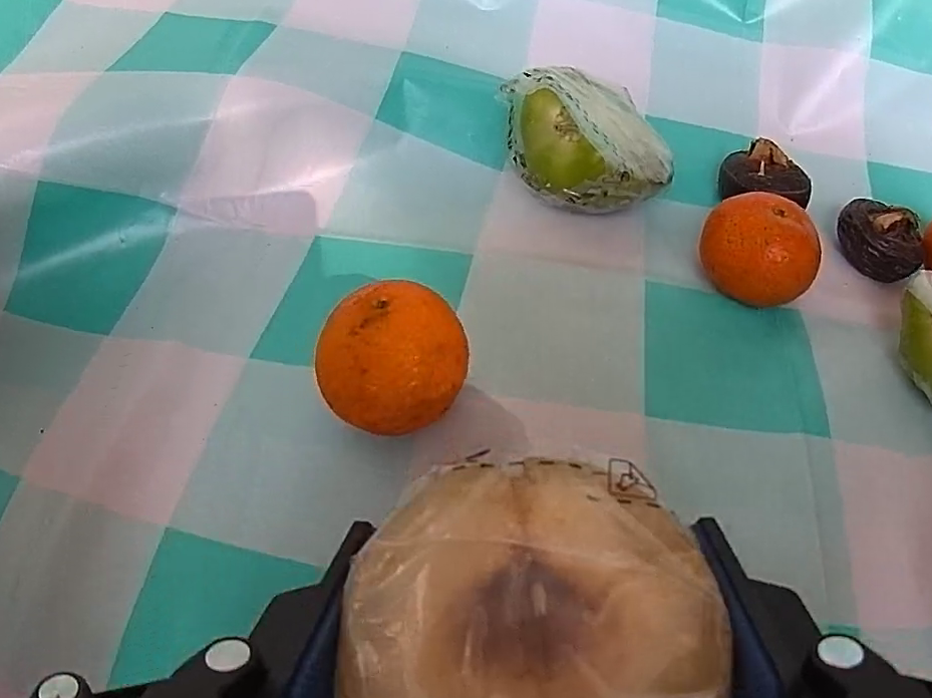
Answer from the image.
Query: Would the tangerine at (x=391, y=348) go between two walls 6 cm apart?
[A] Yes [B] No
Result: A
Query: Estimate the distance from the camera to the tangerine at (x=391, y=348).
[A] 13 cm [B] 7 cm [C] 27 cm [D] 56 cm
Result: A
